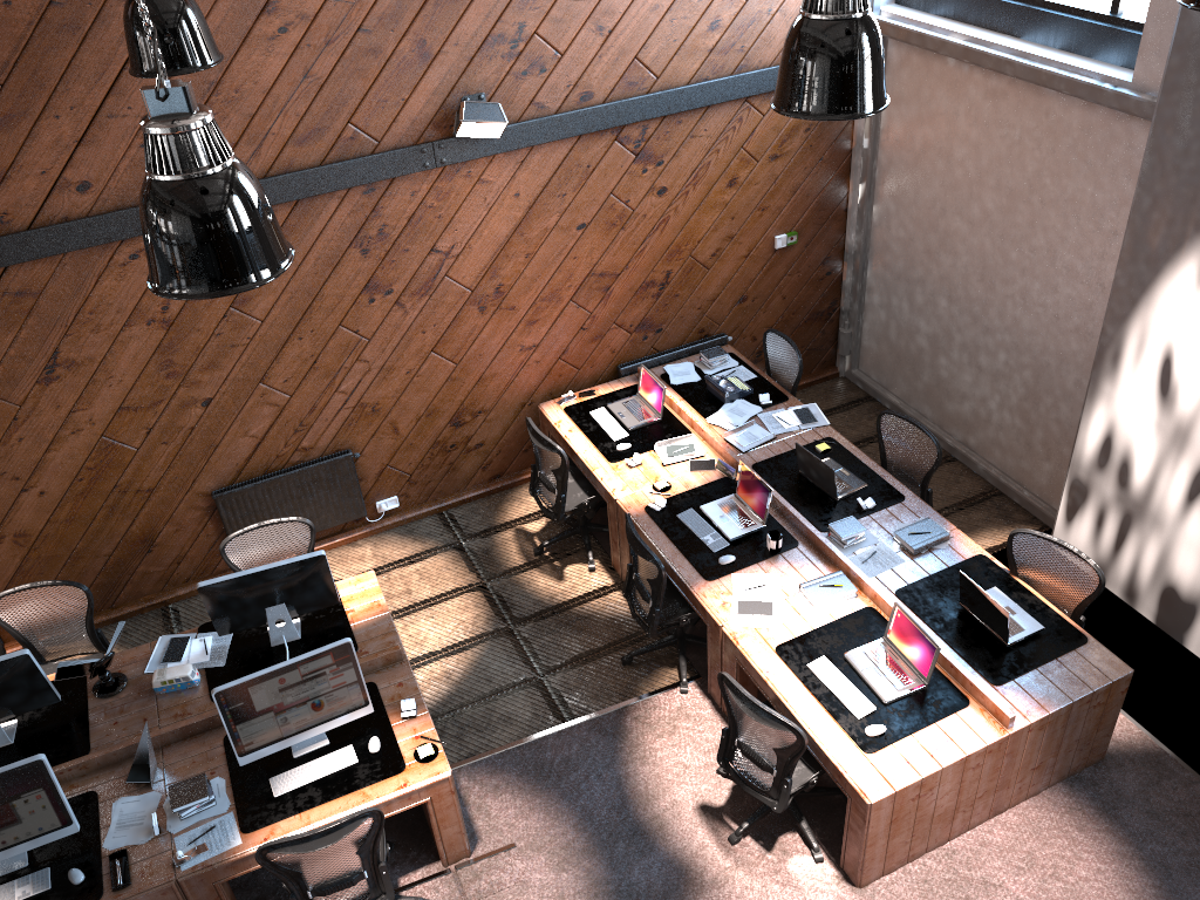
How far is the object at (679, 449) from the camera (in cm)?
742.0
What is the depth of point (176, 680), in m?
5.86
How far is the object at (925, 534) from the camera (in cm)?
652.3
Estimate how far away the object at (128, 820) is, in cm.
521.6
